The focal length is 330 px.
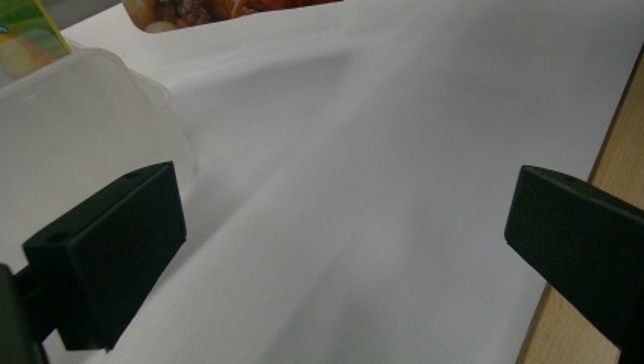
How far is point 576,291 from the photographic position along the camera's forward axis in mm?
73

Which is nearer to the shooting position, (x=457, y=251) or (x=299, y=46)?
(x=457, y=251)

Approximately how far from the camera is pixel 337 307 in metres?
0.142

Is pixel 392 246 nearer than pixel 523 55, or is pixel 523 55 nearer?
pixel 392 246

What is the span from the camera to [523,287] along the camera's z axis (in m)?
0.139

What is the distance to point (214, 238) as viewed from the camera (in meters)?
0.171

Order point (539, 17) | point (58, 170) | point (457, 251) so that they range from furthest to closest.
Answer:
point (539, 17)
point (457, 251)
point (58, 170)

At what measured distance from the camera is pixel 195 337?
14.1cm

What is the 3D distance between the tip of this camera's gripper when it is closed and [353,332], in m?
0.064

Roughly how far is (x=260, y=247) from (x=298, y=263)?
0.86 inches

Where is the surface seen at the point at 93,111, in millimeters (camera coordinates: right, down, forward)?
(-91, -28, 130)

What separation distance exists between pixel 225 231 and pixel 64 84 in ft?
0.305

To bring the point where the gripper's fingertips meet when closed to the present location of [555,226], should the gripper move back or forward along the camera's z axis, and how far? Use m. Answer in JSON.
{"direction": "back", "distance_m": 0.034}

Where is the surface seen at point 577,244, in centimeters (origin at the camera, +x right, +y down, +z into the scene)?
(5.6, 1.4, 7.2)

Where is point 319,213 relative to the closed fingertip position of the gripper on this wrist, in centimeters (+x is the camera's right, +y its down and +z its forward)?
(-1.1, 1.4, 6.3)

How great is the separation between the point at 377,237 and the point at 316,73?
150 millimetres

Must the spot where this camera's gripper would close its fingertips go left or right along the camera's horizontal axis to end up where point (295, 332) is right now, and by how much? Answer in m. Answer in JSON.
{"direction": "left", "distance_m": 0.021}

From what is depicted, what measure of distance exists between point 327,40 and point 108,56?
0.199 meters

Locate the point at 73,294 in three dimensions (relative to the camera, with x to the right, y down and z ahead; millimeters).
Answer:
(-40, 18, 53)

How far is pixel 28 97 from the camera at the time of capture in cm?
11.1

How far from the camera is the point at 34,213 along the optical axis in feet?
0.426

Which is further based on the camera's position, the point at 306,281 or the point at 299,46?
the point at 299,46

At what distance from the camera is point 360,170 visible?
190 mm

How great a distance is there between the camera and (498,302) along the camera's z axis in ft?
0.445

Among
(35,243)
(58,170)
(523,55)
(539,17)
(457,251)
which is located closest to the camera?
(35,243)

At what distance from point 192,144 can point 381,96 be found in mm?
134

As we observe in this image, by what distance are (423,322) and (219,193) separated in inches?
4.97
